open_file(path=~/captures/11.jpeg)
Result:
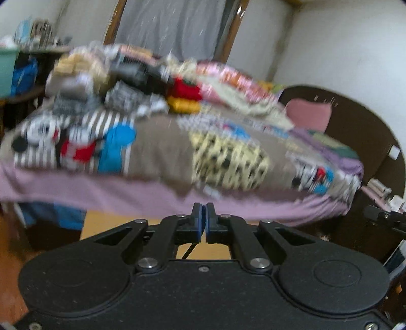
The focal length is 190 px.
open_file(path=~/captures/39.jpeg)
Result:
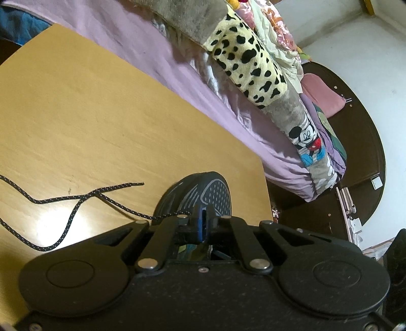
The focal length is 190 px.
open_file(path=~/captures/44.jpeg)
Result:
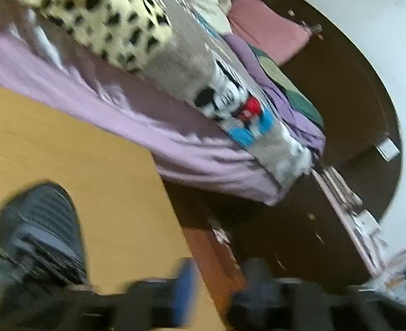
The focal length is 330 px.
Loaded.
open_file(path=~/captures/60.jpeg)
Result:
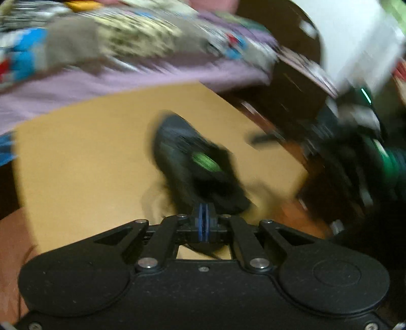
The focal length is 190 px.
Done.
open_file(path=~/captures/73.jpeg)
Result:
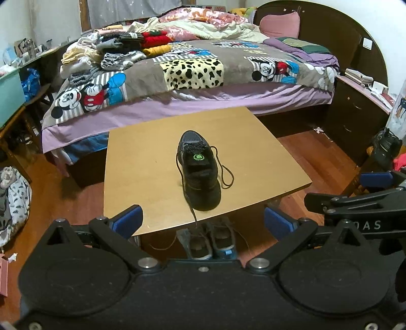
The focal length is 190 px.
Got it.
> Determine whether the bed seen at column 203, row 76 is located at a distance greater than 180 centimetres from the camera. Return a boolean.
false
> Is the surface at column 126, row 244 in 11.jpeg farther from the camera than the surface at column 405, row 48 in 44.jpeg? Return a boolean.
false
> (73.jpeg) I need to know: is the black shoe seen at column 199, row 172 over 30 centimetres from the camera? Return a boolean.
true
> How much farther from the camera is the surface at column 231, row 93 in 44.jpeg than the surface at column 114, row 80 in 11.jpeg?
29.2 centimetres
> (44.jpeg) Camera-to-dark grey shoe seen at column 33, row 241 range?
~22.6 centimetres
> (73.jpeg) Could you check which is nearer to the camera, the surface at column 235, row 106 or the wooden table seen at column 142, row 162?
the wooden table seen at column 142, row 162
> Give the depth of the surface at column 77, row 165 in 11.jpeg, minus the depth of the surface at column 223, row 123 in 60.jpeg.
-10.8 centimetres
